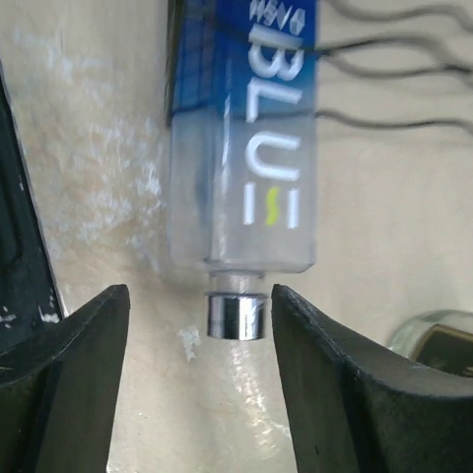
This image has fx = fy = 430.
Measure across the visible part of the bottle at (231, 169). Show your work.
Physical span ≈ 7.4 cm
Edges: (169, 169), (314, 169)
Apparent span = 314 - 169 = 145 px
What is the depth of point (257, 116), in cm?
19.8
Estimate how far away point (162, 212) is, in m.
0.271
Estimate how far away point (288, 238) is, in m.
0.205
